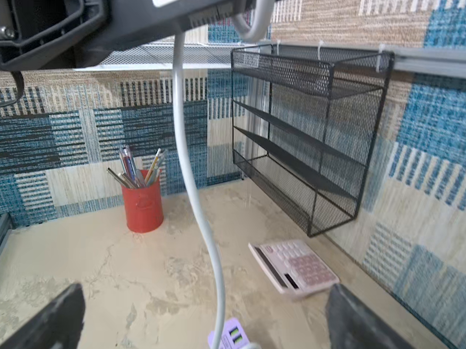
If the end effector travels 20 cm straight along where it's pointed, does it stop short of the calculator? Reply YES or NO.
YES.

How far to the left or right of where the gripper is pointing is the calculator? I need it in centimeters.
I'd say 17.1 cm right.

